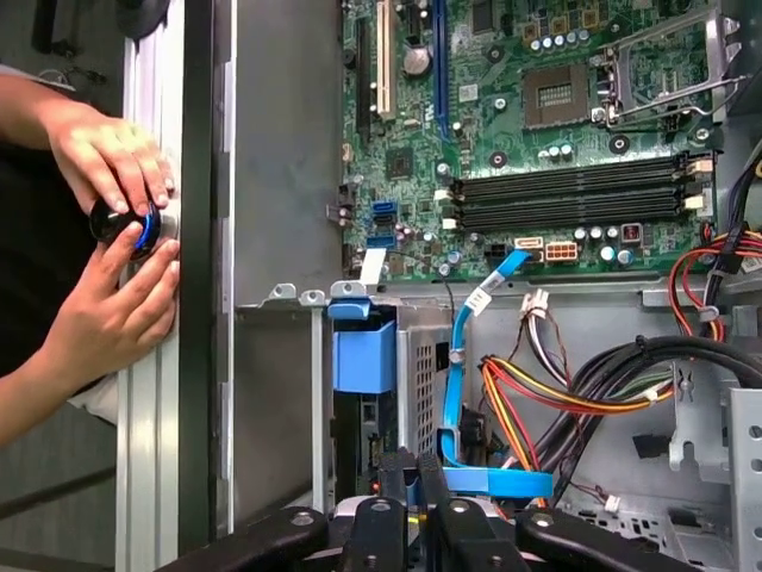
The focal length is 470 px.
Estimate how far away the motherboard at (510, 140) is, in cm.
31.1
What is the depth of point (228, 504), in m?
0.213
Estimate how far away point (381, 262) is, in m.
0.288
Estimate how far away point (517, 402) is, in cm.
32.0
